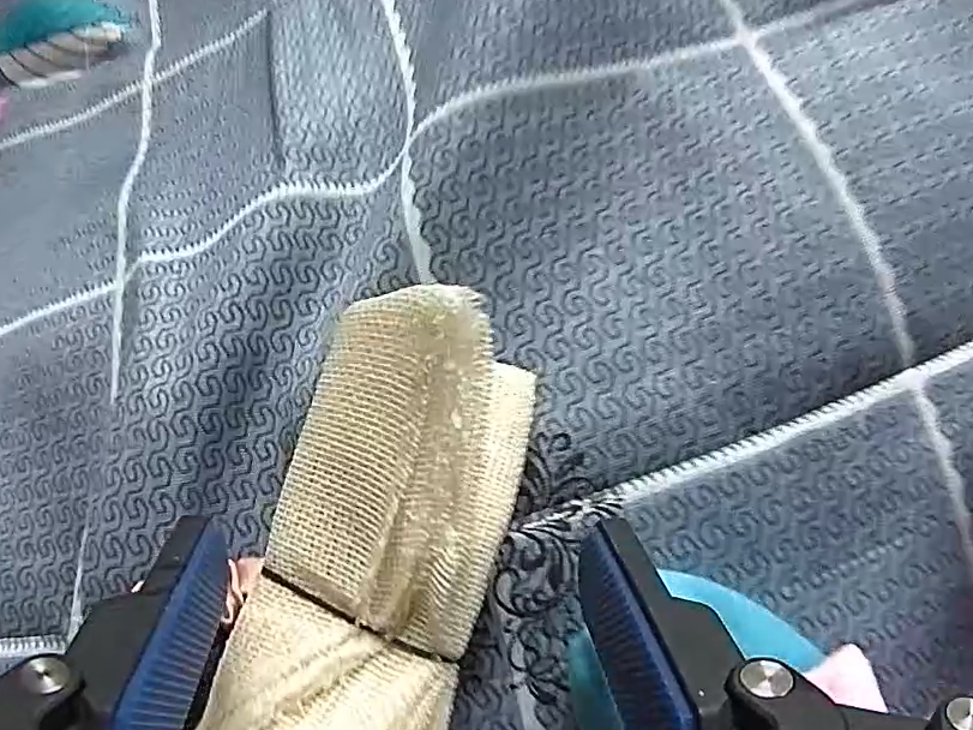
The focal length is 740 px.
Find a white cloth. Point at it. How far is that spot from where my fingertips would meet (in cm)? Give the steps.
Where the fingertips would meet: at (403, 538), depth: about 12.9 cm
White cloth: at (326, 724), depth: about 11.3 cm
Forward = object depth - fingertip depth = 11.3 - 12.9 = -1.6 cm
Right of the fingertips: about -1.3 cm
Down from the fingertips: about 3.0 cm
Total distance = sqrt(forward^2 + right^2 + down^2) = sqrt((-1.6)^2 + (-1.3)^2 + 3.0^2) = 3.6 cm
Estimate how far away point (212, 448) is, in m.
0.18
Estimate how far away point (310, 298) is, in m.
0.19
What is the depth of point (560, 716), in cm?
13.9
